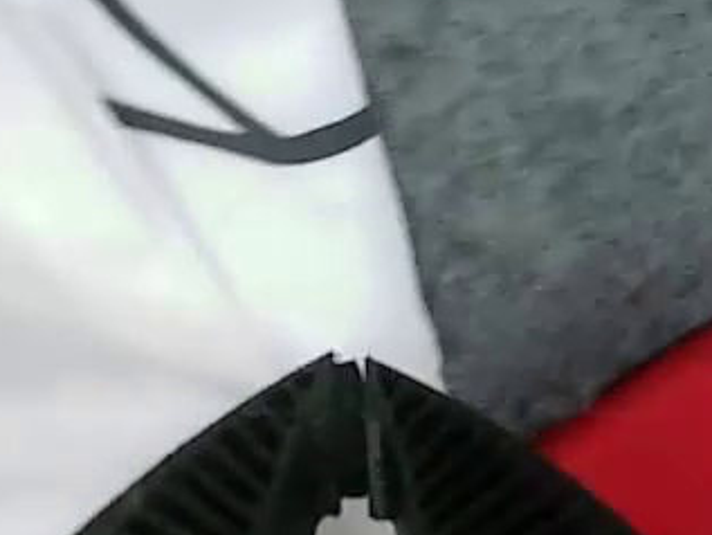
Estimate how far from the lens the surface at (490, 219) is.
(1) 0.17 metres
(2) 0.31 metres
1
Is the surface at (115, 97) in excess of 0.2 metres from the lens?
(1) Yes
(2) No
2
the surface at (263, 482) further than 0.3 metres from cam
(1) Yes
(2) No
2
